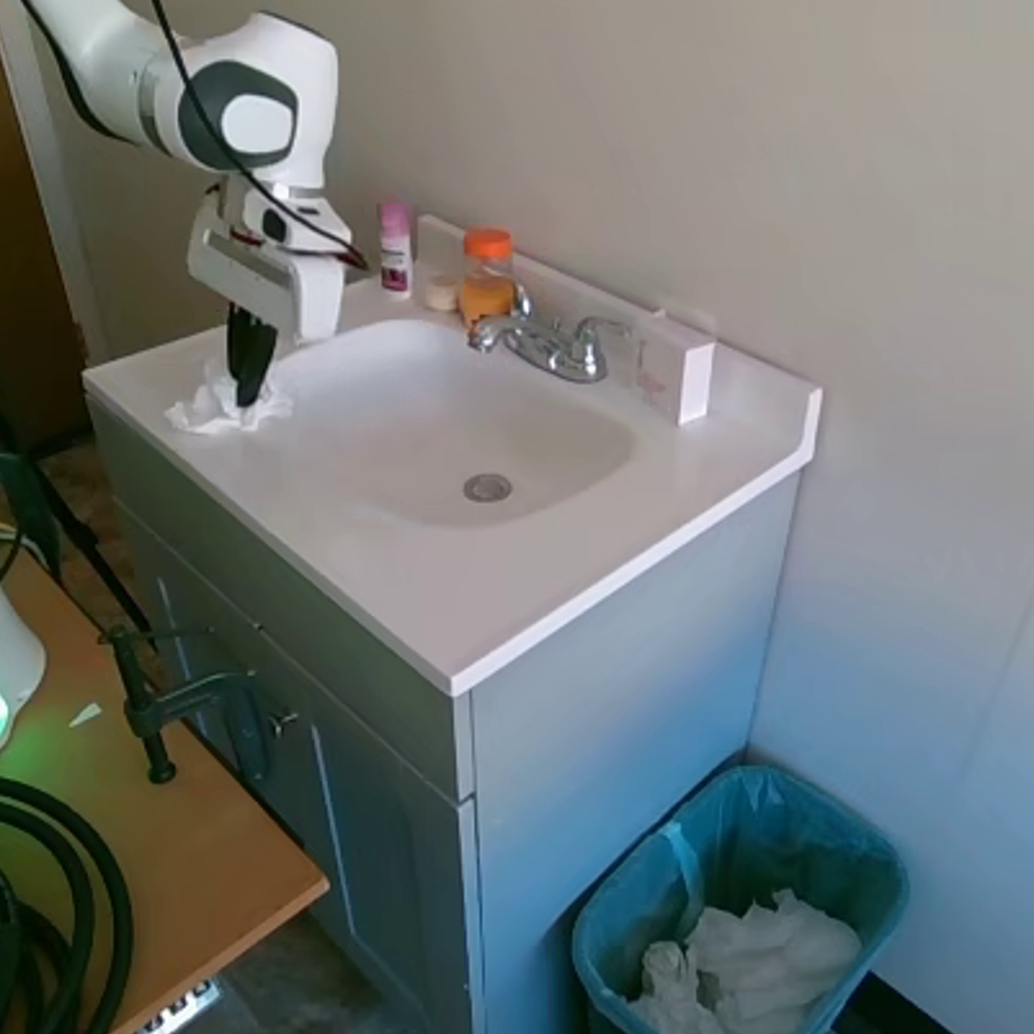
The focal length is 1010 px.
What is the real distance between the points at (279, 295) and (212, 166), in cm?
12.9
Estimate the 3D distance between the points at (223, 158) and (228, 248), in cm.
16.0
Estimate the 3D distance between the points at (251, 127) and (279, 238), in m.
0.10
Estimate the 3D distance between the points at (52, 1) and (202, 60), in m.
0.11
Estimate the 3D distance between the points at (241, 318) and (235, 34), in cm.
25.4
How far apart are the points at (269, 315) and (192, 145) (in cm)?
17.2
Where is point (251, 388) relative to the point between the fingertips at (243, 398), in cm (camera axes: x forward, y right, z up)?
-1.4, 1.2, 0.9
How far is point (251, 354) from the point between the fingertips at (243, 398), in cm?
5.7
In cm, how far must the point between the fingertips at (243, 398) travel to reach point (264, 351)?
5.9
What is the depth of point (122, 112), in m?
0.80
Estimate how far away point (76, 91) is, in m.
0.82
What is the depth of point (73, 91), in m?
0.82
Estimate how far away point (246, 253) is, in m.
0.93
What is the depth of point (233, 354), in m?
0.97
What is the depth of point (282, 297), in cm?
89.9
